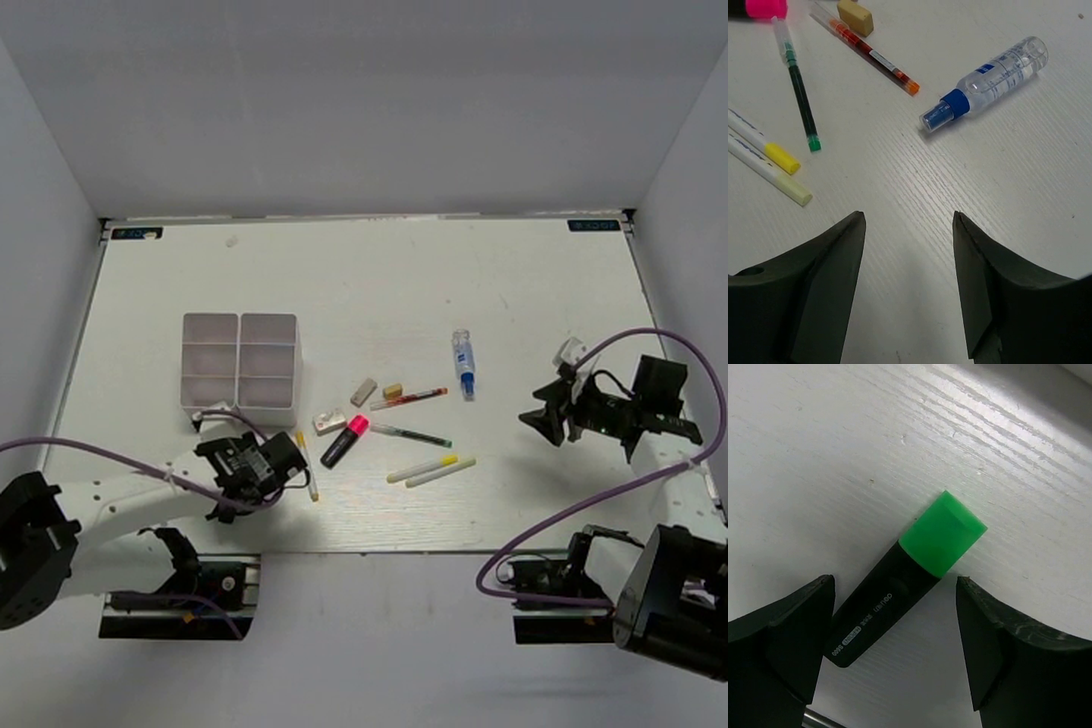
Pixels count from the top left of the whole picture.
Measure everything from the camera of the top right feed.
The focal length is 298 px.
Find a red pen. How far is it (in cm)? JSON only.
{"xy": [867, 52], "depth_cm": 27.9}
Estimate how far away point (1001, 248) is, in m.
0.10
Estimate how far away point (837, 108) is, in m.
0.27
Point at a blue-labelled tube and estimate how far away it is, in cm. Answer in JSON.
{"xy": [996, 76], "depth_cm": 25.2}
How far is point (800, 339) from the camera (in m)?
0.07
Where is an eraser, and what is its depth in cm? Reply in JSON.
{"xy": [854, 14], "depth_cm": 27.4}
